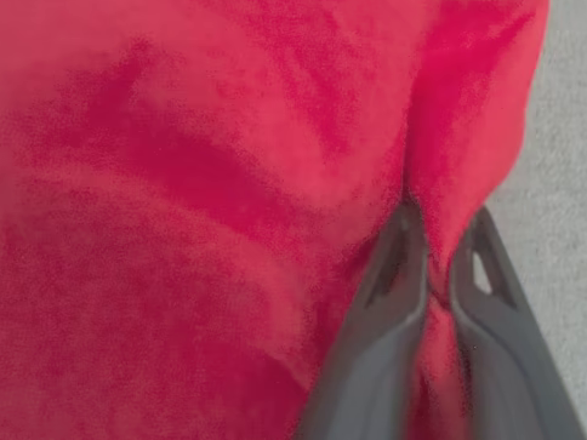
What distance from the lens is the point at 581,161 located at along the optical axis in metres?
0.190

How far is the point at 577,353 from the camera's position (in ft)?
0.559

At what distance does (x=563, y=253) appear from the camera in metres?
0.177

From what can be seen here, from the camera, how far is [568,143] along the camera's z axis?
19.0cm

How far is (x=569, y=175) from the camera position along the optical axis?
18.7 cm
